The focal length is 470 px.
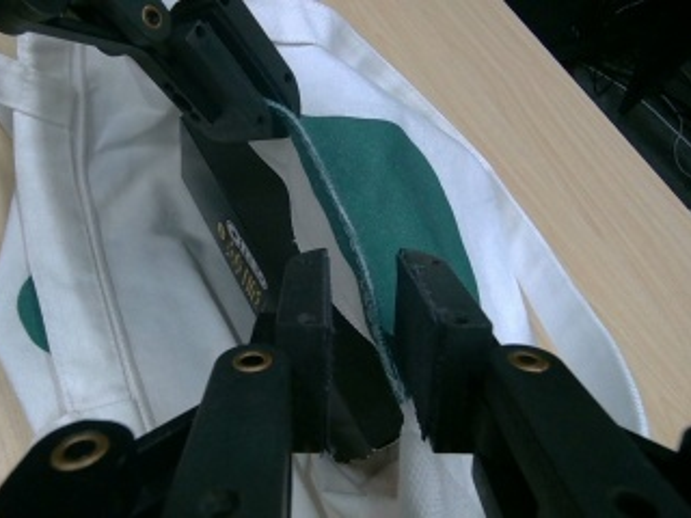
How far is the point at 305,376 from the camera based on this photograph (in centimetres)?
7.6

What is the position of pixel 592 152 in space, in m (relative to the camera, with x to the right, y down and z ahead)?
(0.217, -0.094, 0.422)

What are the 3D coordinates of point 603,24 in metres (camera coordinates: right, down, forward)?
(0.928, -0.846, 1.725)

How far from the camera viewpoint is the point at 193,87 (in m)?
0.12

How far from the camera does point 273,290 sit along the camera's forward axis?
0.21m

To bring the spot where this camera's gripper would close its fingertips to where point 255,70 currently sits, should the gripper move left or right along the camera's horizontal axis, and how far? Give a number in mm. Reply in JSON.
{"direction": "left", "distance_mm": 28}

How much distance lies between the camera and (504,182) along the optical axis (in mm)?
371

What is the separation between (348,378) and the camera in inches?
7.81

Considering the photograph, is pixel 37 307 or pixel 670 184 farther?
pixel 670 184

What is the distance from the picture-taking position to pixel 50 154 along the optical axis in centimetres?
23.3

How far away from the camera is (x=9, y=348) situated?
0.20m

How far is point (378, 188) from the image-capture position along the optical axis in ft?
0.53

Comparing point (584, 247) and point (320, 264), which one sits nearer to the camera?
point (320, 264)

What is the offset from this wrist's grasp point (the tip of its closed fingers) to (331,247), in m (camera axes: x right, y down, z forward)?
(-0.007, -0.010, 0.012)

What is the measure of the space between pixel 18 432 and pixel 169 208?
0.13 m

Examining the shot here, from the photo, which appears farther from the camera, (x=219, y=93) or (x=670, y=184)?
(x=670, y=184)

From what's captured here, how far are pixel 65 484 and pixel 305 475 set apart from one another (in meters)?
0.18

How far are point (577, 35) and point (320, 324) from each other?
2.02 m

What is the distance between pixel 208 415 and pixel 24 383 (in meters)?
0.18

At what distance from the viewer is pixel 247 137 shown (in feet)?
0.45

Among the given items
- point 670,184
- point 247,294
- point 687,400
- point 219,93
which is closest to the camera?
point 219,93

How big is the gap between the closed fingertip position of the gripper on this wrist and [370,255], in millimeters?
26

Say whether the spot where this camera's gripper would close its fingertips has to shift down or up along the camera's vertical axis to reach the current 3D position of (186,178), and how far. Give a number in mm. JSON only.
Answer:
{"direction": "up", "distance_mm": 53}

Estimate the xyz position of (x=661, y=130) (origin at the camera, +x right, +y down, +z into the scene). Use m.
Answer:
(1.104, -0.450, 1.683)

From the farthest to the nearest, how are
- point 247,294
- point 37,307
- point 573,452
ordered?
point 247,294 > point 37,307 > point 573,452

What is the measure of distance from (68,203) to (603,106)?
5.886ft

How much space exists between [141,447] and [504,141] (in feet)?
1.27
